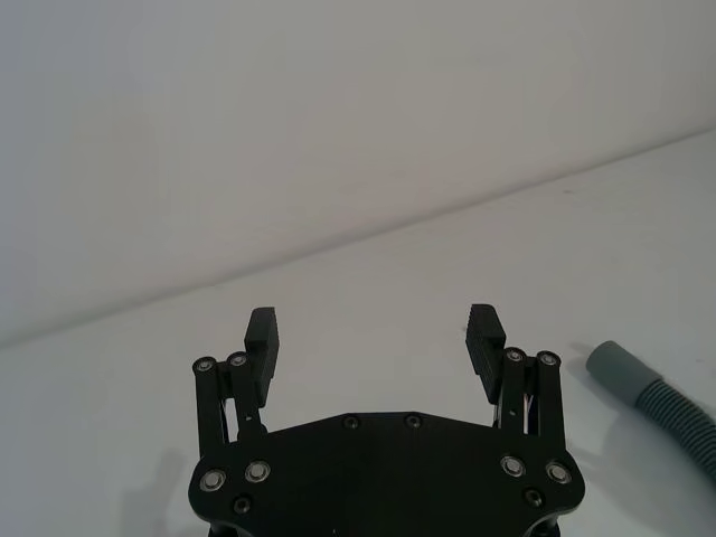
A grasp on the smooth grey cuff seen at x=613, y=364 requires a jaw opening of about 2.6 cm.
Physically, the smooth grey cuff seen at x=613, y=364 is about 3.7 cm in length.
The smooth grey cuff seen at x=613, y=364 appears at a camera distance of 28.1 cm.
